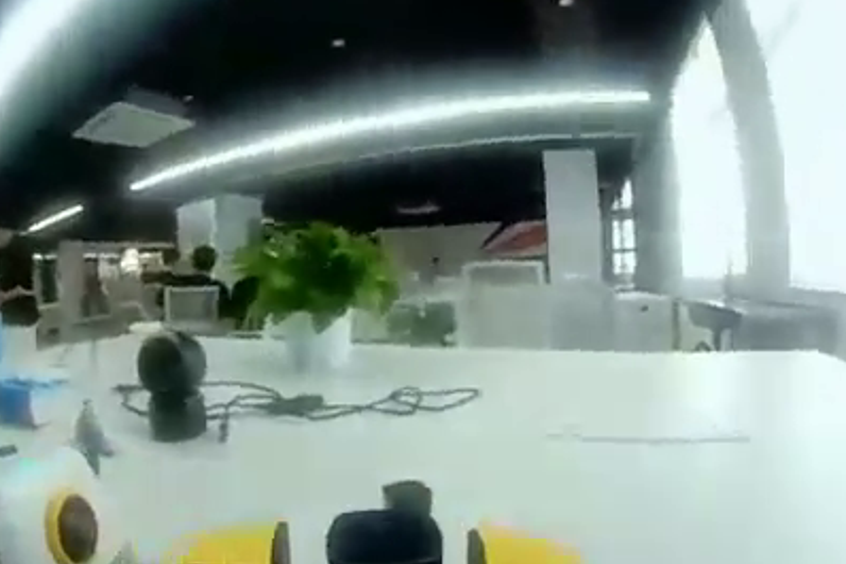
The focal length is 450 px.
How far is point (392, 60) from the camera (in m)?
2.908
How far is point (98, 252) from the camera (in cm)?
429.0
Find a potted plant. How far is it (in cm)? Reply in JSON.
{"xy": [317, 273], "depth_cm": 85.1}
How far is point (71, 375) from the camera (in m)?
0.858
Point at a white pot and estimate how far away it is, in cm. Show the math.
Pixel: (317, 352)
Endpoints: (286, 342), (352, 339)
Apparent size = √((352 - 286)² + (342 - 339)²) = 66 px
True size ≈ 14.0 cm
Distance from the camera = focal length × true size / apparent size = 450 × 14.0 / 66 = 95.5 cm
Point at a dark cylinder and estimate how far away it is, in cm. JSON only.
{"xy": [383, 550], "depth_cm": 9.1}
